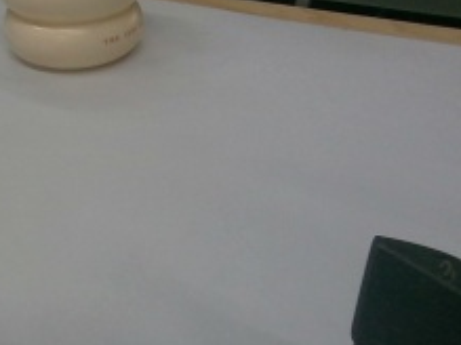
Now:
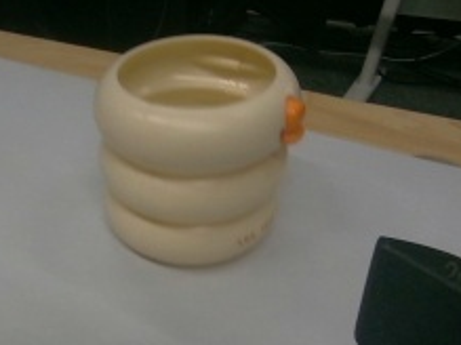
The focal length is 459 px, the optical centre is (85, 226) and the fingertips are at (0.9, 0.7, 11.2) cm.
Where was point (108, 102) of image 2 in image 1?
out of view
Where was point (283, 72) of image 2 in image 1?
out of view
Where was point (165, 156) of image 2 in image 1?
out of view
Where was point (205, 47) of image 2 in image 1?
out of view
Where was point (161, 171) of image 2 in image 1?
out of view
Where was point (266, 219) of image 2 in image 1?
[131, 25]
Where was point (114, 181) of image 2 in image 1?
out of view
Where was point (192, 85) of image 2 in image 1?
out of view
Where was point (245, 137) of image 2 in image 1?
out of view
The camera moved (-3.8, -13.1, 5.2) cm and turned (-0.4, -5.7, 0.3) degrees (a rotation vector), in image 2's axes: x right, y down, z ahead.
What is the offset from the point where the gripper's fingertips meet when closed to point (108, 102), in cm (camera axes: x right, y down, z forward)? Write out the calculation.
Match in image 1: out of view, so can't triangulate
Depth by eye ≈ 22.4 cm
Right of the camera = (x - centre x) * depth / focal length = (108 - 85) * 22.4 / 459 = 1.1 cm
Down from the camera = (y - centre y) * depth / focal length = (102 - 226) * 22.4 / 459 = -6.1 cm
From the fingertips = (right, down, depth) - fingertips = (1.1, -6.1, 22.4) - (0.9, 0.7, 11.2) = (0.2, -6.8, 11.2) cm
Between the fingers? no
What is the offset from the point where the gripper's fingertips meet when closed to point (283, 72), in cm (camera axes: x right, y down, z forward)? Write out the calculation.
Match in image 1: out of view, so can't triangulate
Depth by eye ≈ 21.7 cm
Right of the camera = (x - centre x) * depth / focal length = (283 - 85) * 21.7 / 459 = 9.4 cm
Down from the camera = (y - centre y) * depth / focal length = (72 - 226) * 21.7 / 459 = -7.3 cm
From the fingertips = (right, down, depth) - fingertips = (9.4, -7.3, 21.7) - (0.9, 0.7, 11.2) = (8.5, -8.0, 10.5) cm
Between the fingers? no
